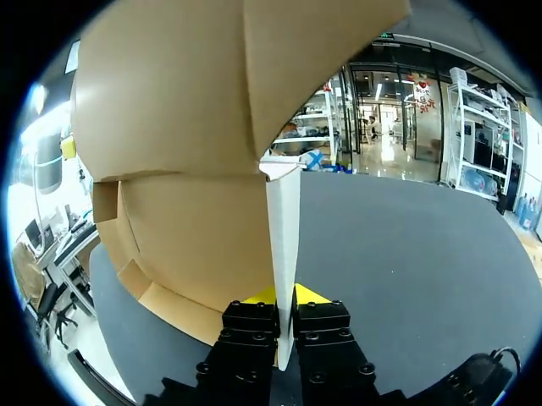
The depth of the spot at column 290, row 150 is 2.894 m.
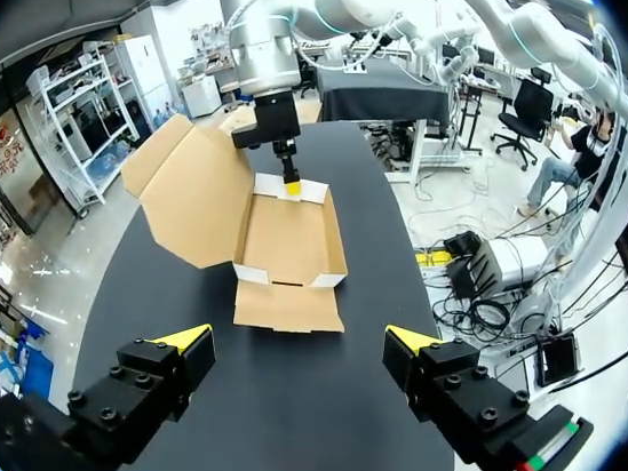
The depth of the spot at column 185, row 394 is 0.068 m.
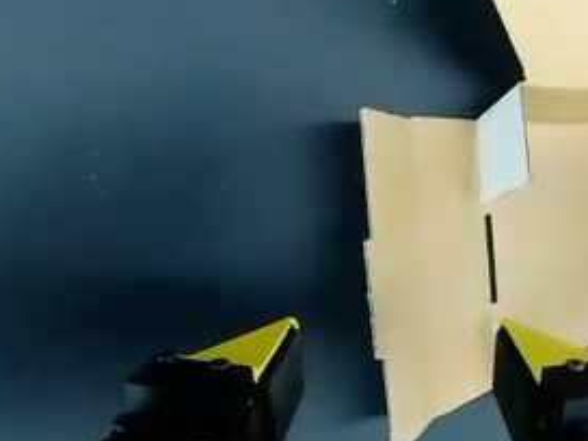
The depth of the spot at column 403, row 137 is 0.189 m.
